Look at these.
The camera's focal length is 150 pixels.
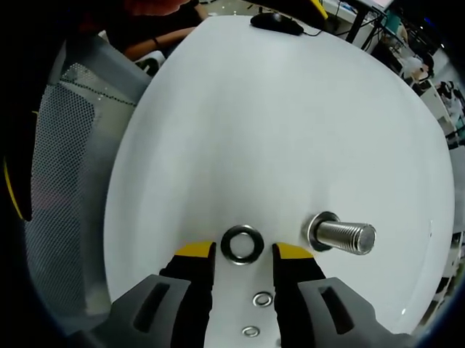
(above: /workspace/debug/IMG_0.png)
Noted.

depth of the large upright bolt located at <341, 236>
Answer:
Approx. 7.5 cm
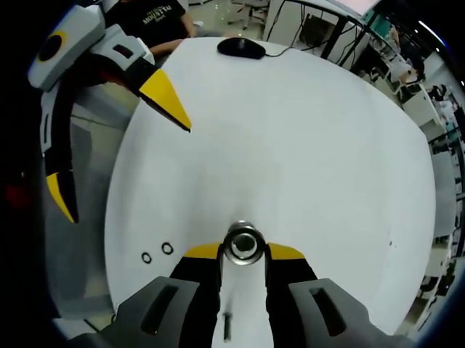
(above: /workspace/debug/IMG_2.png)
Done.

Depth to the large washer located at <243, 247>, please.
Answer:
Approx. 12.7 cm
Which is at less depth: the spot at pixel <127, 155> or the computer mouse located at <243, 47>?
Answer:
The spot at pixel <127, 155>
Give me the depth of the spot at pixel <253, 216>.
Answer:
Approx. 20.0 cm
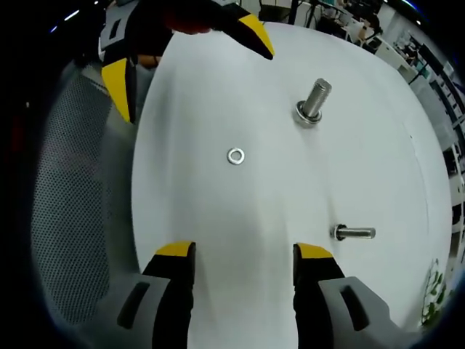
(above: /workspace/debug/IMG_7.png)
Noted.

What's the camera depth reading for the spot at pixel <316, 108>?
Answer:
Approx. 14.6 cm
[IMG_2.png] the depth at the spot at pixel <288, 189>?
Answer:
Approx. 21.0 cm
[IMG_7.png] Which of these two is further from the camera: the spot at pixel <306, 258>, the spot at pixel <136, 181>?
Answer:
The spot at pixel <136, 181>
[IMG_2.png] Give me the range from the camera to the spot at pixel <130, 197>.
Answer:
Approx. 19.7 cm
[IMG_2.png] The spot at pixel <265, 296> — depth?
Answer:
Approx. 17.4 cm
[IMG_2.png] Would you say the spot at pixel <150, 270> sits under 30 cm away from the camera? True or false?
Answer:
True
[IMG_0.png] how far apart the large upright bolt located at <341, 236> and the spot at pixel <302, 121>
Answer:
Approx. 12.1 cm
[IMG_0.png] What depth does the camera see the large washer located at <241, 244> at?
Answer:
Approx. 12.2 cm
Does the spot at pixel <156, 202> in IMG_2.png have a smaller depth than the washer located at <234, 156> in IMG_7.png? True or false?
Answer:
False
